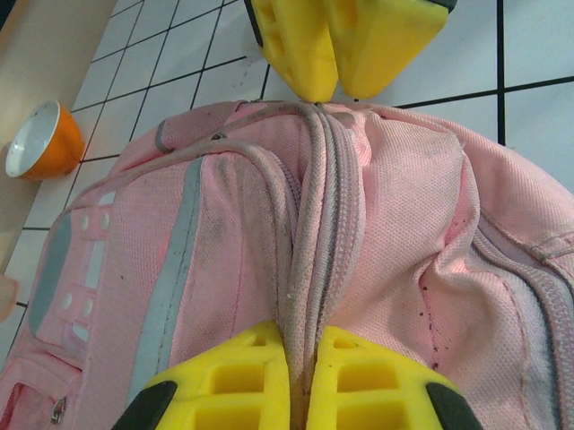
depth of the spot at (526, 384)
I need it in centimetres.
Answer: Close to 9.7 centimetres.
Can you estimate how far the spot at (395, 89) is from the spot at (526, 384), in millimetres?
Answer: Best guess: 225 millimetres.
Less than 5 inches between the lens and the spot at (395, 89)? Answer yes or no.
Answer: no
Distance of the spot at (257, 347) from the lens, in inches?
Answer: 3.1 inches or so.
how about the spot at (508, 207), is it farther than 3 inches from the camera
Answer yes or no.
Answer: yes
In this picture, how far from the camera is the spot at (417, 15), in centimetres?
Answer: About 11.1 centimetres from the camera.
